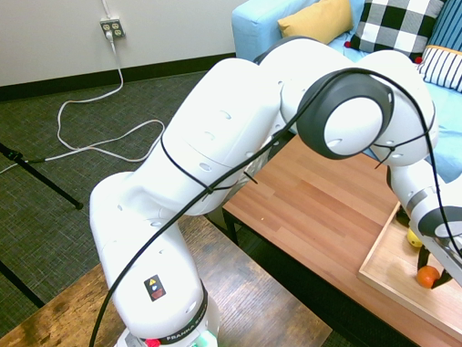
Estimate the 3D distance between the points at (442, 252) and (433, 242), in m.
0.03
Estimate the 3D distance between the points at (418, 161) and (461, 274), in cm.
38.0
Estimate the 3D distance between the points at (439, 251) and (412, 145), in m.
0.42
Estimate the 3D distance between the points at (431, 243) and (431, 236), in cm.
17.6
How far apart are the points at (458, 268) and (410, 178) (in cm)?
23.3
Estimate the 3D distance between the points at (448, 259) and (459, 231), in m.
0.15
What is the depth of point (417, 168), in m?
0.73
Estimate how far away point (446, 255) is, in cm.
79.1
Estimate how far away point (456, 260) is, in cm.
76.9
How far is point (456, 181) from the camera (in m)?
0.68
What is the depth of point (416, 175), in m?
0.71
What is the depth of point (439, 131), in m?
0.53
